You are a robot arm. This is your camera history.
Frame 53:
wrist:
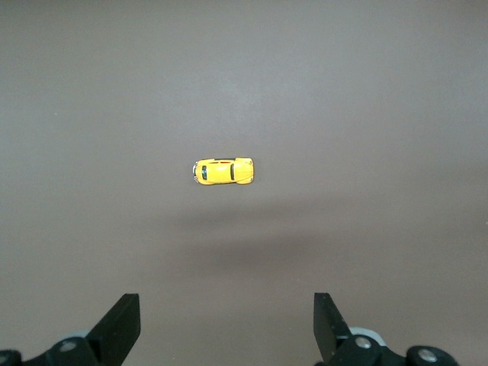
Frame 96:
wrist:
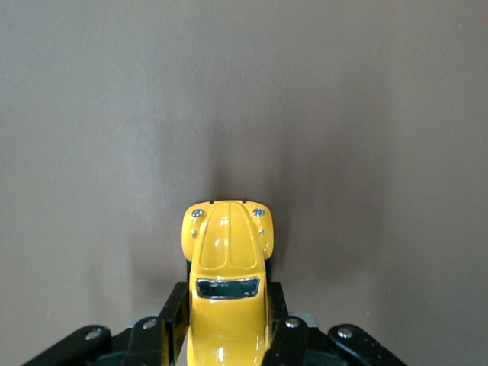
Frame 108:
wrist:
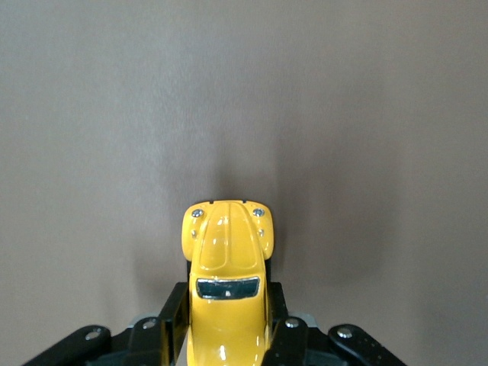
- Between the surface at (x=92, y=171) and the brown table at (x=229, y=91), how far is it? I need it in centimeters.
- ~8.7 centimetres
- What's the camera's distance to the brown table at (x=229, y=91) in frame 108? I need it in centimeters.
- ~16.1 centimetres
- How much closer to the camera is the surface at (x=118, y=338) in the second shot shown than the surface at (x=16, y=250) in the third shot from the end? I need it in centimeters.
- 46.3 centimetres
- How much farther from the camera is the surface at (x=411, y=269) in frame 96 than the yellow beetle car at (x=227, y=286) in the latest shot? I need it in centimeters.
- 4.2 centimetres
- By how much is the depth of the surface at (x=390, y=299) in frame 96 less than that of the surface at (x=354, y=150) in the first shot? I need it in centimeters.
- 37.2 centimetres
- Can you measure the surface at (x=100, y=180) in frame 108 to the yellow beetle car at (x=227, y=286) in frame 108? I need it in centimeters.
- ~9.1 centimetres
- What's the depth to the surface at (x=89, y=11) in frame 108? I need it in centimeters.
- ~15.4 centimetres
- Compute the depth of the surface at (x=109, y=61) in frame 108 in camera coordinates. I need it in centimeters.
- ~15.7 centimetres
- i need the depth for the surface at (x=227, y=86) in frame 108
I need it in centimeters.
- ~16.0 centimetres
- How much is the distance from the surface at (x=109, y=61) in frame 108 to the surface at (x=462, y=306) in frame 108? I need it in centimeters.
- ~24.8 centimetres
